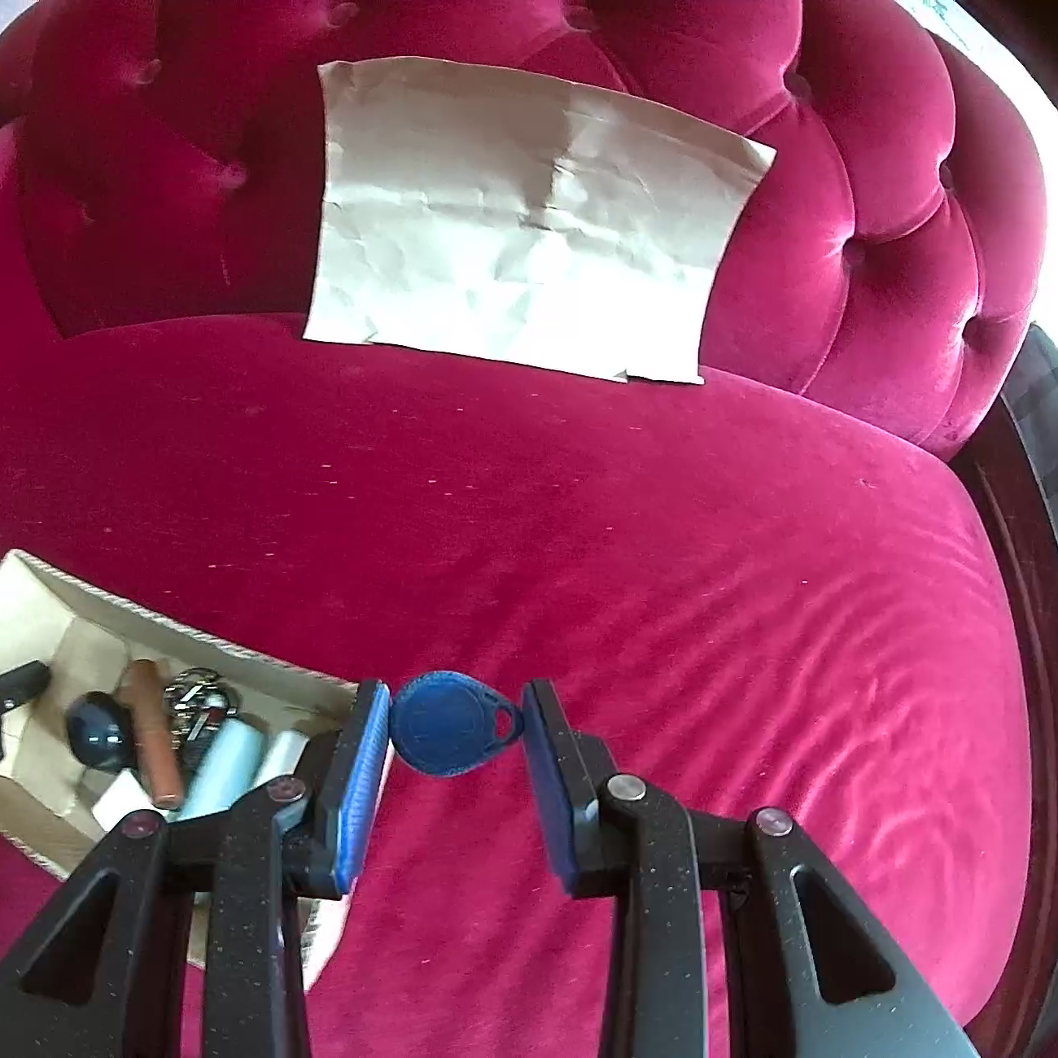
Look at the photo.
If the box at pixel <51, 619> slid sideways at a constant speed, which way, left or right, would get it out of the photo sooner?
left
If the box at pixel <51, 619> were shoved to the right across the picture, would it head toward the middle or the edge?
the middle
